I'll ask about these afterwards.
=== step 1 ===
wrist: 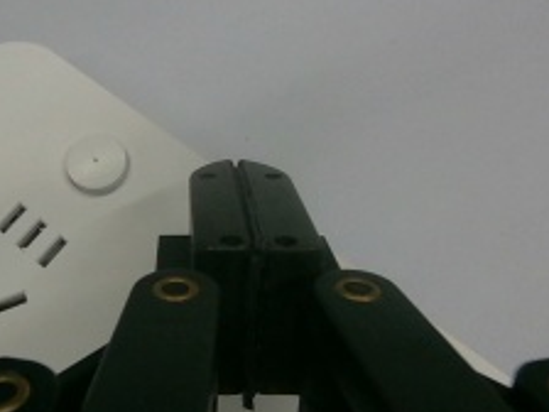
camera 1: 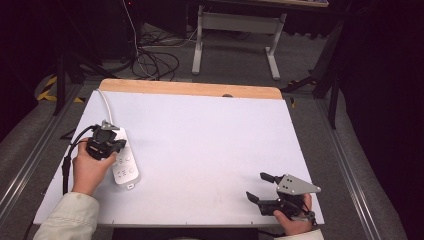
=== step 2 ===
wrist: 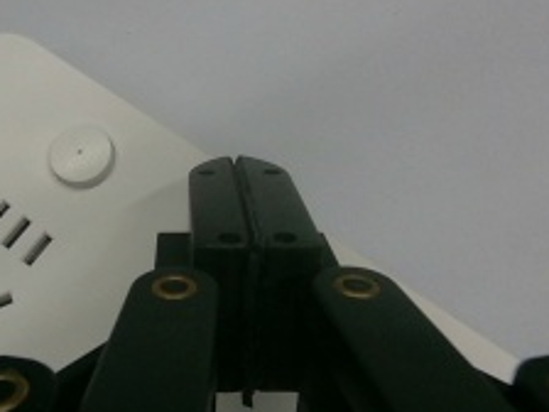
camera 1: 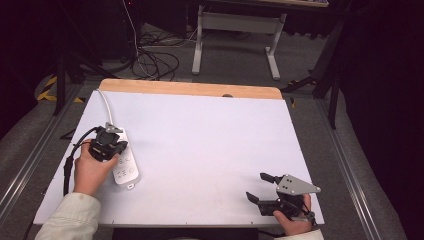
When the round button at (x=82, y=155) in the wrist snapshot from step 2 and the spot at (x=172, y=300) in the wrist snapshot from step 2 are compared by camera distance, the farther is the round button at (x=82, y=155) in the wrist snapshot from step 2.
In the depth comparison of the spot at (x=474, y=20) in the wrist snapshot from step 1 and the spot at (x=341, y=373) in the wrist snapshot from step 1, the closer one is the spot at (x=341, y=373) in the wrist snapshot from step 1.
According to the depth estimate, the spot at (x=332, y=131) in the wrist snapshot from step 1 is 16.9 centimetres from the camera.
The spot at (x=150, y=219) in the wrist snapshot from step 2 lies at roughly 11.2 centimetres from the camera.
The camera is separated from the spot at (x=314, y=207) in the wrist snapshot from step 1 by 15.9 centimetres.
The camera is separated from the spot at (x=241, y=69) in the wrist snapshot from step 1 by 17.3 centimetres.
